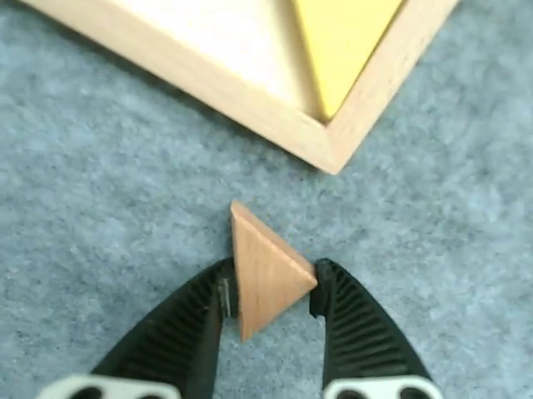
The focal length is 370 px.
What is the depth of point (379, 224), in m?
0.113
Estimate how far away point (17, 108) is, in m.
0.100
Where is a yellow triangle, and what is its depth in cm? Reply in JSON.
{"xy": [341, 37], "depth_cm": 8.5}
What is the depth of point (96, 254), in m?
0.118
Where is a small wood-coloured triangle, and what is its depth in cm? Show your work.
Position in the image: (266, 274)
Endpoints: (235, 270), (309, 263)
Span in pixels = √((309 - 235)² + (270 - 263)²) = 74 px
Actual span ≈ 2.3 cm
Depth = focal length · actual span / span in pixels = 370 · 2.3 / 74 = 11.5 cm
